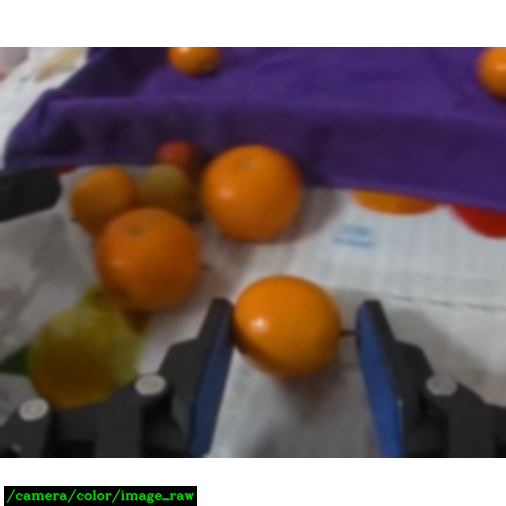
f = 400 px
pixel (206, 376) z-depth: 8.6 cm.
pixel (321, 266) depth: 15.1 cm.
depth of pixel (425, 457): 6.4 cm.
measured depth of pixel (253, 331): 10.8 cm.
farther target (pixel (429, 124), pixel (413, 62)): Pixel (413, 62).
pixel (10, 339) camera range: 15.6 cm.
